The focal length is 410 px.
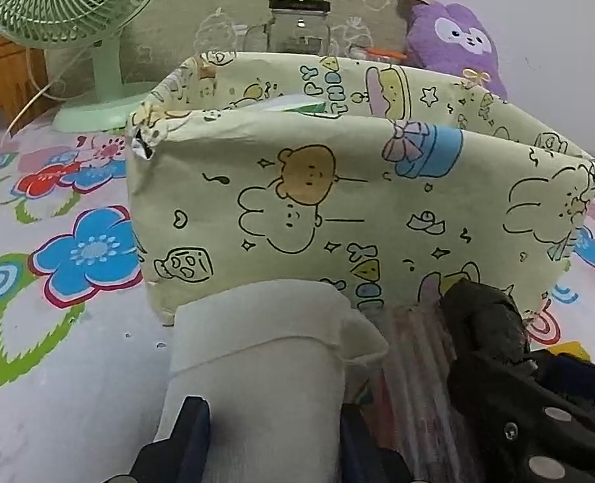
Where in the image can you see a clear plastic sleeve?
[416, 373]

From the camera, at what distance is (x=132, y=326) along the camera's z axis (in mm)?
176

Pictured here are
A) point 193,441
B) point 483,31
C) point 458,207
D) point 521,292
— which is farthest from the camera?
point 483,31

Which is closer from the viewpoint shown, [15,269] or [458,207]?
[458,207]

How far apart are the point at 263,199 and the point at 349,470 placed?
0.09 m

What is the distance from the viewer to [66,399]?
0.454ft

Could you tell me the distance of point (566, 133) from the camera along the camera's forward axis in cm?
66.6

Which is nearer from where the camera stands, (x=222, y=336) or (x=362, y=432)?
(x=362, y=432)

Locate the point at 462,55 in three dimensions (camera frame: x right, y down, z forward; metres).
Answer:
(0.218, -0.253, 0.473)

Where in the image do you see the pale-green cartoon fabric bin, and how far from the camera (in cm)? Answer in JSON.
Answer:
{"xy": [363, 214], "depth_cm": 14.7}

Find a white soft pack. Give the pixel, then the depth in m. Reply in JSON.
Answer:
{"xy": [269, 373], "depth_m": 0.111}

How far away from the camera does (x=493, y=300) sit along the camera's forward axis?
0.13 meters

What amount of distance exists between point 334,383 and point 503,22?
69.3 cm

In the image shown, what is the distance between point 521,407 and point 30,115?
2.214ft

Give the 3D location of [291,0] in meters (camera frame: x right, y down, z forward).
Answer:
(-0.002, -0.274, 0.405)

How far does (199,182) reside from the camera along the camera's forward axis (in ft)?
0.44

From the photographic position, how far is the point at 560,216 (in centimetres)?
15.2

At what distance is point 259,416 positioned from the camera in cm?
10.2

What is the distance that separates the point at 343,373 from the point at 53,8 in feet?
1.35

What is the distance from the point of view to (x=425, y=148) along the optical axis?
0.13m
